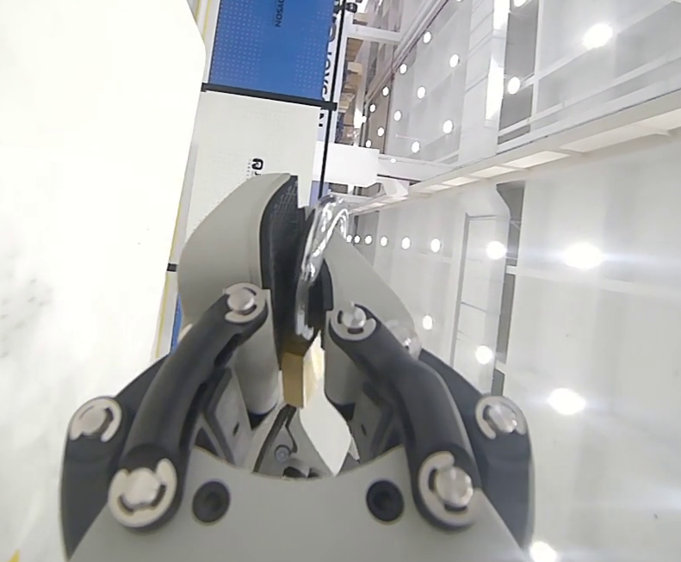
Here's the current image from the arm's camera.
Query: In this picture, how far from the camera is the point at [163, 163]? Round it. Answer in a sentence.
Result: From the lens, the point at [163, 163] is about 0.5 meters away.
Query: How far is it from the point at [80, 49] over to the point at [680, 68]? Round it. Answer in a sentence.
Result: The segment joining the point at [80, 49] and the point at [680, 68] has a length of 7.5 meters.
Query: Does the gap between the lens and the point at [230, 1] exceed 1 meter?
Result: yep
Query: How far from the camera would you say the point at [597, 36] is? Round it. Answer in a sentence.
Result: The distance between the camera and the point at [597, 36] comes out to 6.2 meters.
